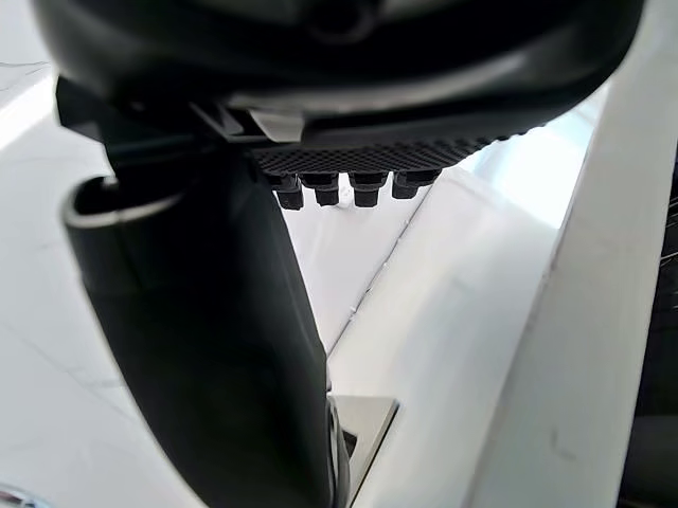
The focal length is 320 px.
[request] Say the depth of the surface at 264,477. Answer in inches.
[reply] 2.7
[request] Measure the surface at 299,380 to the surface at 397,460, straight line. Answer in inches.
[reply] 3.4
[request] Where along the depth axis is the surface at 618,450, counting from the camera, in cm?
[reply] 8.3
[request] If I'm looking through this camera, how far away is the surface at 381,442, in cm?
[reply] 14.7
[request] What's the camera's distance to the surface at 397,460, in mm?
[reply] 127
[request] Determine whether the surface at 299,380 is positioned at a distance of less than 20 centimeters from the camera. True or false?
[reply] True
